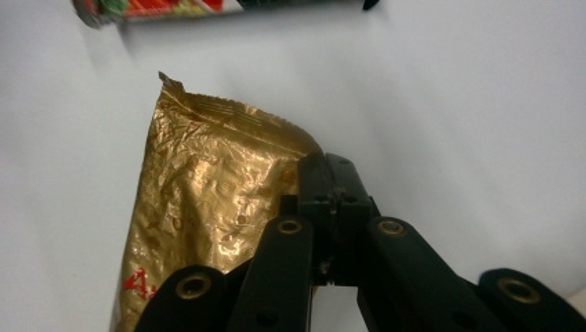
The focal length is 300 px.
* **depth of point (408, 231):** 0.072 m
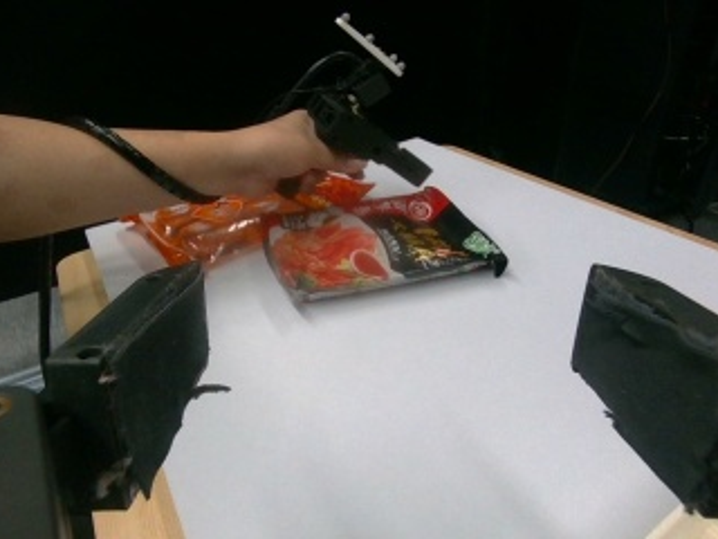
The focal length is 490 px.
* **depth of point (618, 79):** 1.420 m
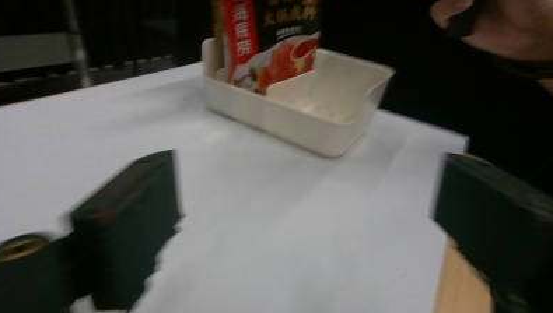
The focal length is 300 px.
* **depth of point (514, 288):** 0.062 m
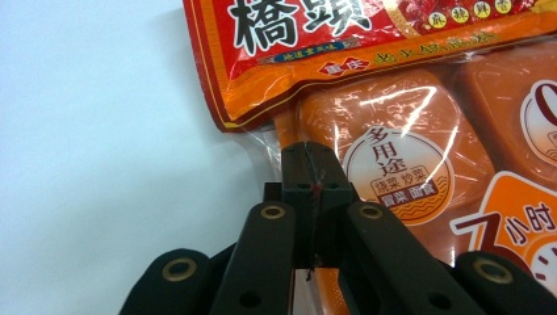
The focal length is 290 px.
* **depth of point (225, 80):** 0.119 m
